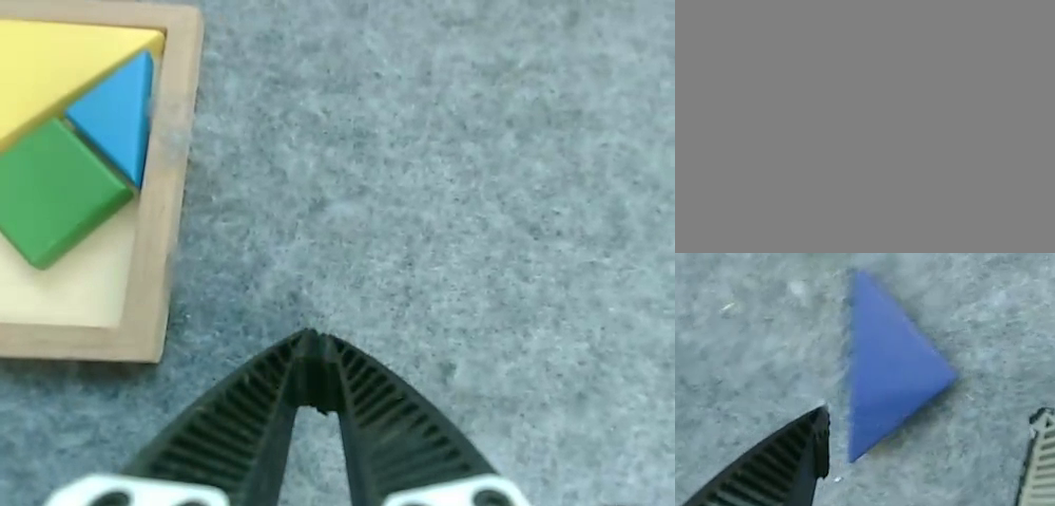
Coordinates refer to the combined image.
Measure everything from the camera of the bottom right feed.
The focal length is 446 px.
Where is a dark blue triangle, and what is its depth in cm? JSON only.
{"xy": [889, 366], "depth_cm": 14.2}
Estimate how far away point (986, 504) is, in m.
0.164
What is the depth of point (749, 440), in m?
0.175
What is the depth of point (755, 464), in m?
0.099
